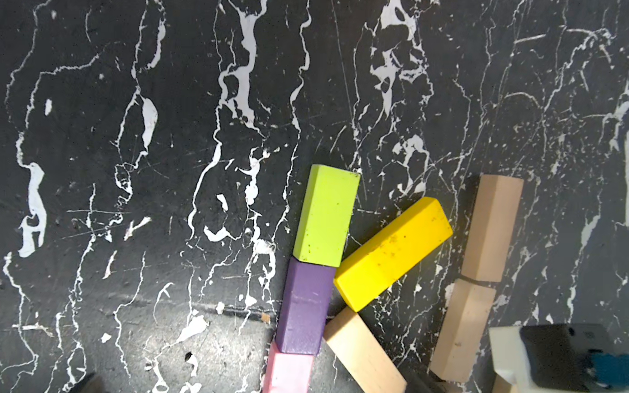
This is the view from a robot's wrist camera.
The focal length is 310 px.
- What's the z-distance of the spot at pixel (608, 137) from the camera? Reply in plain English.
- The range from the camera to the spot at pixel (608, 137) is 12.2 inches.
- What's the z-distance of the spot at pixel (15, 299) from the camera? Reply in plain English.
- The range from the camera to the spot at pixel (15, 299) is 5.9 inches.
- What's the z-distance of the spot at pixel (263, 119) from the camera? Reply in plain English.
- The range from the camera to the spot at pixel (263, 119) is 7.8 inches.
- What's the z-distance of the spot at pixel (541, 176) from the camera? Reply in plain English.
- The range from the camera to the spot at pixel (541, 176) is 11.3 inches.
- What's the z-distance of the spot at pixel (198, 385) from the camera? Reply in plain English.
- The range from the camera to the spot at pixel (198, 385) is 7.7 inches.
